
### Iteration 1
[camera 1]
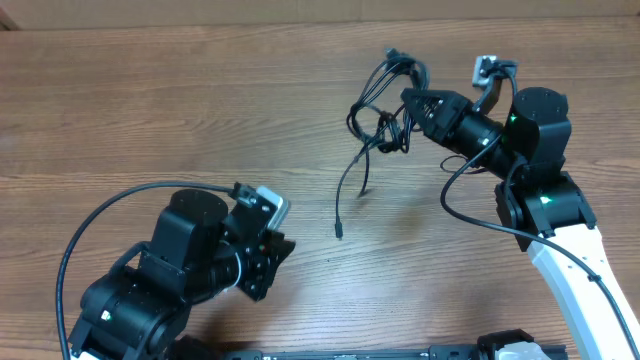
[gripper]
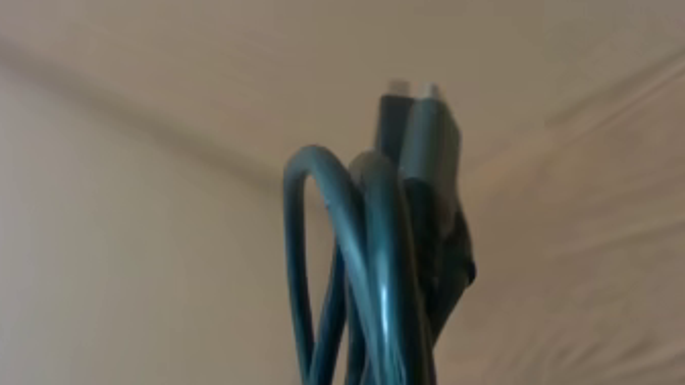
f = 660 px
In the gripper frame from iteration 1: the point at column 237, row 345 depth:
101 cm
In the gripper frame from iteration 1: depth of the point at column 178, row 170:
105 cm

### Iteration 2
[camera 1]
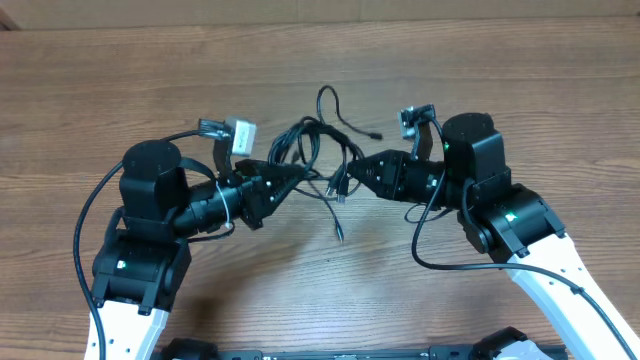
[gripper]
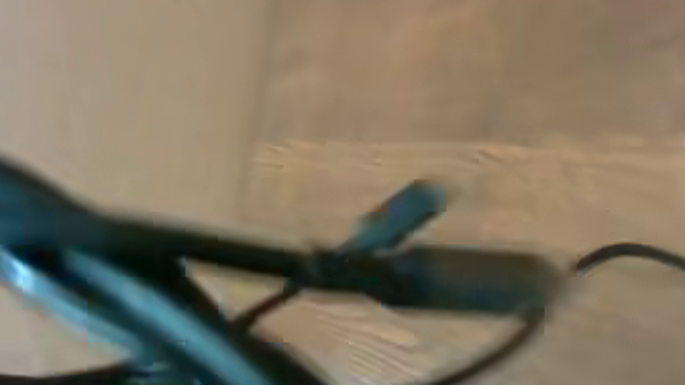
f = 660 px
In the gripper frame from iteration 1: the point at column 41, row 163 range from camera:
98 cm
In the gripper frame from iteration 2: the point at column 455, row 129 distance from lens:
54 cm
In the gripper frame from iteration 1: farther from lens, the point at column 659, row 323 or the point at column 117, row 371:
the point at column 117, row 371
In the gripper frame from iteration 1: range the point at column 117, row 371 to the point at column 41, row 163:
31 cm
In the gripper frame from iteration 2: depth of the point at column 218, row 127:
95 cm
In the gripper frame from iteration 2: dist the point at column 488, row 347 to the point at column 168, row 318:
40 cm
